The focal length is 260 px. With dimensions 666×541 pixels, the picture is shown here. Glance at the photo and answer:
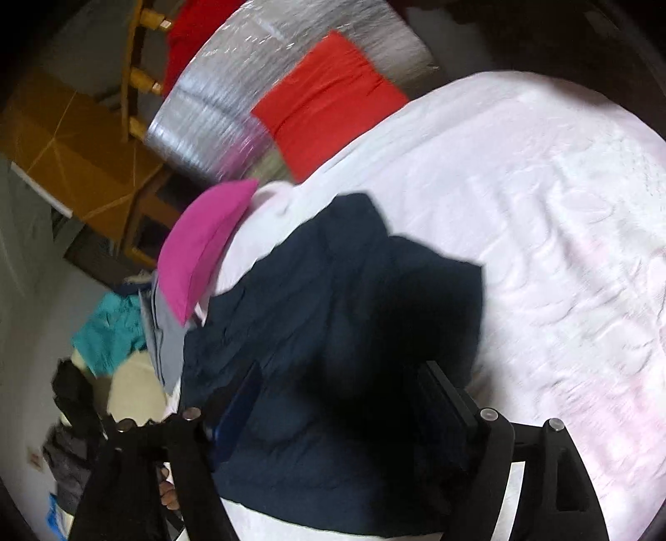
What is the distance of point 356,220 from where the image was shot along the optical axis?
0.788 feet

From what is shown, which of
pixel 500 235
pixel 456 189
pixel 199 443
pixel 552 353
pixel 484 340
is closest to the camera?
pixel 199 443

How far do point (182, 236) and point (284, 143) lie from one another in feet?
1.320

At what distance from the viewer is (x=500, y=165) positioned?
0.212 meters

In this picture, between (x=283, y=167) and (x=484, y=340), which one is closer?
(x=484, y=340)

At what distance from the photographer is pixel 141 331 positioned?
70.2 centimetres

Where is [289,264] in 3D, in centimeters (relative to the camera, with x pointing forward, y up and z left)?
(27.6, 3.2, 5.2)

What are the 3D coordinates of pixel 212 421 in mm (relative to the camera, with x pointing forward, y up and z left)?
(69, -42, 41)

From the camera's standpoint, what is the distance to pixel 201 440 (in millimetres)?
64

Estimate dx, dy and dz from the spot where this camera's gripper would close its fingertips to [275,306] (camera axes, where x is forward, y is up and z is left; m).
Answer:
(0.136, 0.023, 0.066)

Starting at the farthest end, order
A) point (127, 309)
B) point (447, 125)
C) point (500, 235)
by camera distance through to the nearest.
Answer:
1. point (127, 309)
2. point (447, 125)
3. point (500, 235)

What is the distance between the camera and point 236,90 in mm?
624

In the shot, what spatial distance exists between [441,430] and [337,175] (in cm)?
49.1

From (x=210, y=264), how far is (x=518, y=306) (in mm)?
621

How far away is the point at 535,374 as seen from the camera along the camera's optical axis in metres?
0.125

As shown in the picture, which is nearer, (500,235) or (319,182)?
(500,235)

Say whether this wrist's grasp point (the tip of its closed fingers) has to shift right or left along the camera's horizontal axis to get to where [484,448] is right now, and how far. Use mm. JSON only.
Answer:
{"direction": "right", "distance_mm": 42}

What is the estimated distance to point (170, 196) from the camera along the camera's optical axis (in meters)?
0.830

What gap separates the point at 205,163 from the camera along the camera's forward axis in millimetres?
852

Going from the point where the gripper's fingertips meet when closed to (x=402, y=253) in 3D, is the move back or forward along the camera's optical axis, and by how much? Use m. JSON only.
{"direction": "forward", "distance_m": 0.066}

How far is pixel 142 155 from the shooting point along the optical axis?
757 mm

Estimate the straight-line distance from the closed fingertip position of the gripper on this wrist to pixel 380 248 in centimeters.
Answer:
11.7

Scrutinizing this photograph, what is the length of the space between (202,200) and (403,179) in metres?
0.521

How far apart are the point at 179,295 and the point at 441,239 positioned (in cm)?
58.5

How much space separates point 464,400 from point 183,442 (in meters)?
0.096

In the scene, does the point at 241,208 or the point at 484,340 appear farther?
the point at 241,208

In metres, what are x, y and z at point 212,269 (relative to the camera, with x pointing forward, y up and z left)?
(0.611, 0.061, 0.326)
